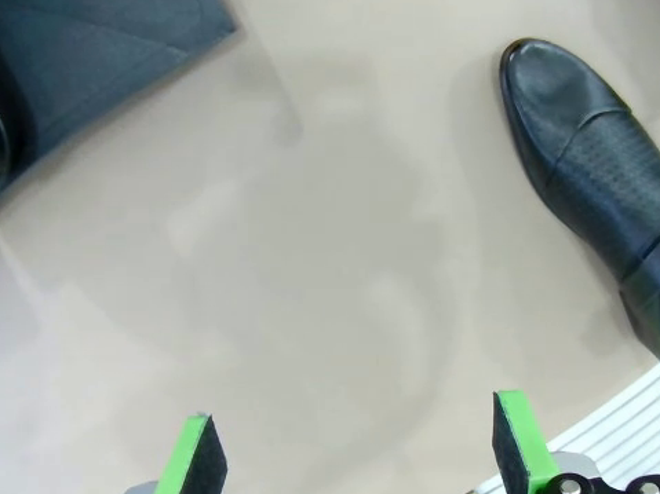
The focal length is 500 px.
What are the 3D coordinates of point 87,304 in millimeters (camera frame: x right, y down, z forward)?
(-170, 39, 321)

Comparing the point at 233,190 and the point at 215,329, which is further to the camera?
the point at 215,329

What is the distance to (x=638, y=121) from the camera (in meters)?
0.28

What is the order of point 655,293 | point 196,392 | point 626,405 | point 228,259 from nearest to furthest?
point 655,293 < point 228,259 < point 196,392 < point 626,405

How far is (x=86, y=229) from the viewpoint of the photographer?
0.31 meters

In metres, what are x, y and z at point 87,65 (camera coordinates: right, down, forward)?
(-0.124, -0.094, 0.223)

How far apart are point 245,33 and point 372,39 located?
7.8 centimetres

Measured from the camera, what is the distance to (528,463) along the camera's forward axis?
0.10 meters

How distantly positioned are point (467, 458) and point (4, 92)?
408 mm

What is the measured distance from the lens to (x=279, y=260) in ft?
1.05

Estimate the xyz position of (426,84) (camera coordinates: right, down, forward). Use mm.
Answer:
(59, -102, 299)

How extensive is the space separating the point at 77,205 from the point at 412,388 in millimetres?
267

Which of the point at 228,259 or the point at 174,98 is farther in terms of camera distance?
the point at 228,259

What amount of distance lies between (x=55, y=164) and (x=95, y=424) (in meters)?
0.20

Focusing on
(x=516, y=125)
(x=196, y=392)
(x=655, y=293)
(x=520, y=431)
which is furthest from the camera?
(x=196, y=392)

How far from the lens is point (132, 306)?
0.32 meters

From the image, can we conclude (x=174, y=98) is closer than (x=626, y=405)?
Yes

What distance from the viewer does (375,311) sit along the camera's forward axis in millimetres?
333

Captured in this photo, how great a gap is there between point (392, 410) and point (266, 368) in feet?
0.32

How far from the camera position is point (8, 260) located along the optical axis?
0.31m

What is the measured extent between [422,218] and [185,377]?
0.20 meters

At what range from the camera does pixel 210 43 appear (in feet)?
0.75

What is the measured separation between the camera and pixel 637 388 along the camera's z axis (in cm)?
51.6
